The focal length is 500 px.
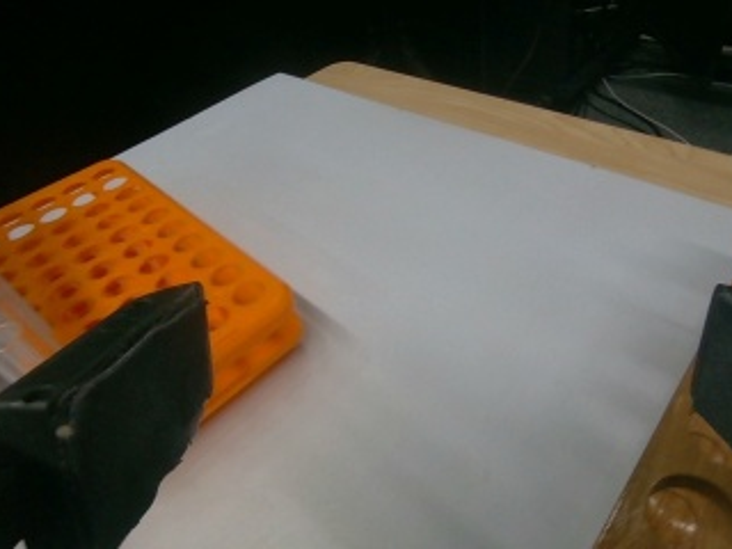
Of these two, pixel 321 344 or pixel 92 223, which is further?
pixel 92 223

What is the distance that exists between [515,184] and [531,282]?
104 mm

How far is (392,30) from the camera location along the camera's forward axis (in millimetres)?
1517

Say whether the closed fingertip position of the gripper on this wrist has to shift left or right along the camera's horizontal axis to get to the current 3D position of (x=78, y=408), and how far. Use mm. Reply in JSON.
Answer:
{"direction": "left", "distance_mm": 49}

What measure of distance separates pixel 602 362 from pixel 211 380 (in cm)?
22.1

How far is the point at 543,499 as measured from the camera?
207mm

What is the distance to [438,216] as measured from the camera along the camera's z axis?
35.7 cm

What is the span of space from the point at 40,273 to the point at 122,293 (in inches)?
2.57

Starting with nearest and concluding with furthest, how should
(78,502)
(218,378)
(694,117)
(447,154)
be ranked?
1. (78,502)
2. (218,378)
3. (447,154)
4. (694,117)

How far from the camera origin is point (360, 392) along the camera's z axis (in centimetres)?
26.3

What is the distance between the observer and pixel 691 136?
142.4cm

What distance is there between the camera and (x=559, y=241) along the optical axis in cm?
31.6

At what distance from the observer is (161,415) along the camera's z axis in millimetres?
73

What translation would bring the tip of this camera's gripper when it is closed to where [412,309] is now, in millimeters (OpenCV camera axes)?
(12, 15, 187)

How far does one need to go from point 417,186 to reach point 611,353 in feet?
0.647

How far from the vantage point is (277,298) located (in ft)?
0.841

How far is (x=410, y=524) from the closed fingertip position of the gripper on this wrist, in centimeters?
14.1

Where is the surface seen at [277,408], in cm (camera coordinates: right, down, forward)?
(-4.6, 7.1, 26.6)

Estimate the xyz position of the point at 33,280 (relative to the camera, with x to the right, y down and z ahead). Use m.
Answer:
(-0.194, 0.003, 0.302)

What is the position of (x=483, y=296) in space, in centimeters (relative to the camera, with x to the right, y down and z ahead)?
(7.1, 1.3, 29.6)

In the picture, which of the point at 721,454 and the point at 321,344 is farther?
the point at 321,344

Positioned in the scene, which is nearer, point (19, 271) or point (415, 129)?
point (19, 271)

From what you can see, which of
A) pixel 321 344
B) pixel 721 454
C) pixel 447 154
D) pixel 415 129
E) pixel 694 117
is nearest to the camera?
pixel 721 454

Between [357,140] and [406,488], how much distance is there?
32.1 cm

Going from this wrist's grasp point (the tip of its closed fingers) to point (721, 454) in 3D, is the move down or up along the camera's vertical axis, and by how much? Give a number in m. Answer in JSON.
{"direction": "down", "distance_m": 0.042}

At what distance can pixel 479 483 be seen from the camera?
0.217 m
